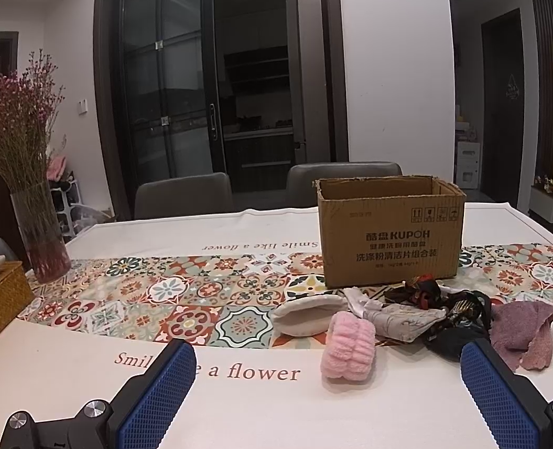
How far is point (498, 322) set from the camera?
1.109ft

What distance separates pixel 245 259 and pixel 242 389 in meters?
0.348

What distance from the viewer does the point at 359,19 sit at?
1.388 m

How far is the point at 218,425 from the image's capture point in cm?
29.2

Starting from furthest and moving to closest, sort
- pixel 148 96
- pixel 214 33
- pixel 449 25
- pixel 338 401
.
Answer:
1. pixel 148 96
2. pixel 214 33
3. pixel 449 25
4. pixel 338 401

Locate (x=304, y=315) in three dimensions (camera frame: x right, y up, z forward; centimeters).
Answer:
(3.6, -12.2, 41.8)

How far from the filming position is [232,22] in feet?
10.881

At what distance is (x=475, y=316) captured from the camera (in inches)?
14.10

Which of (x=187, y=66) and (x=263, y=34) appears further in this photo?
(x=263, y=34)

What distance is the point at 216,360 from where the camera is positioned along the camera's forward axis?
1.287 ft

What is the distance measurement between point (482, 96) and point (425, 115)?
7.999 feet

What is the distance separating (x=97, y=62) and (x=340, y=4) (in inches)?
59.92

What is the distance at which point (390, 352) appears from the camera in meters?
0.360

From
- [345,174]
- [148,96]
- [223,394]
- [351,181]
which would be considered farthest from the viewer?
[148,96]

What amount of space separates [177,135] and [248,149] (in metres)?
1.848

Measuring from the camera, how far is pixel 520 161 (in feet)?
7.797

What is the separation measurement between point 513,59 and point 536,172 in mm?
1193

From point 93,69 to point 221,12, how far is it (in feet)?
7.183

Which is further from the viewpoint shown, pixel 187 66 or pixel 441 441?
pixel 187 66

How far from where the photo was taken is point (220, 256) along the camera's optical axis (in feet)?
2.275

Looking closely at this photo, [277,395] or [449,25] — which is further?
[449,25]

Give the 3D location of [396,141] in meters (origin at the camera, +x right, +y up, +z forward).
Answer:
(0.618, 0.452, 1.586)

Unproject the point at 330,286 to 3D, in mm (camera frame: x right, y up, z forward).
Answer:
(87, -102, 515)
